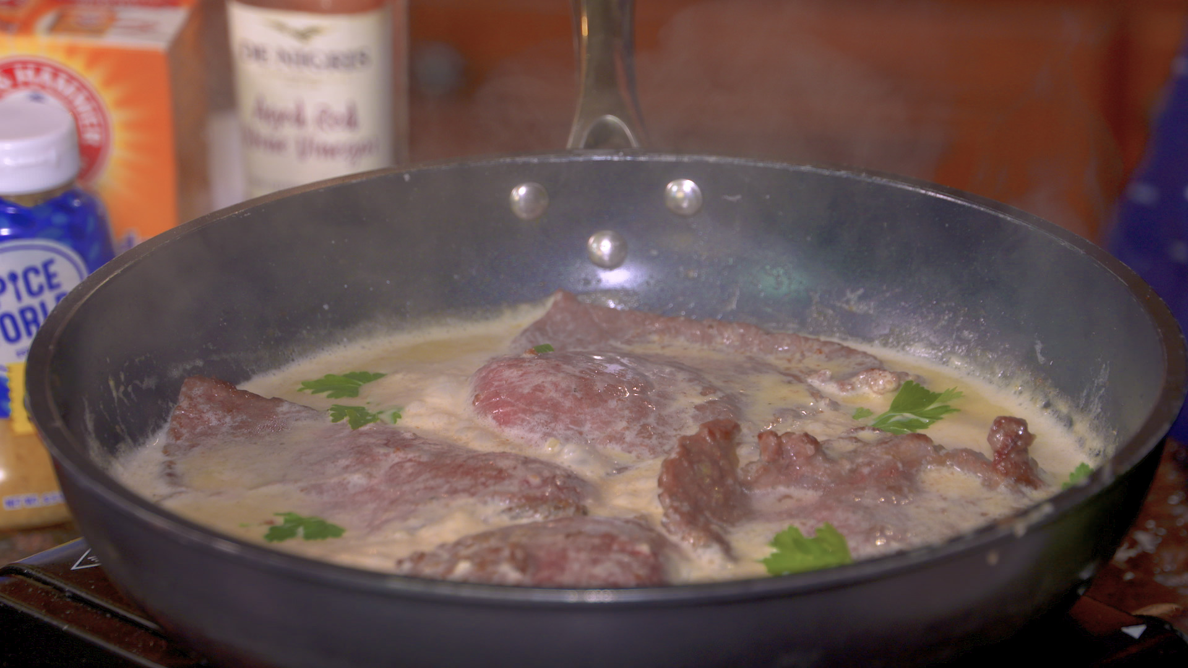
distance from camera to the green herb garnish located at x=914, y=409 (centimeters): 41.9
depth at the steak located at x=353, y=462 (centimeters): 37.6
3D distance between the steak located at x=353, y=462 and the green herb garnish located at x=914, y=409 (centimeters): 15.0
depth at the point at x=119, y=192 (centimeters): 50.7
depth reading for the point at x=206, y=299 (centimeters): 41.4
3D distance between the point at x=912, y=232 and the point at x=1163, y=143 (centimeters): 15.4
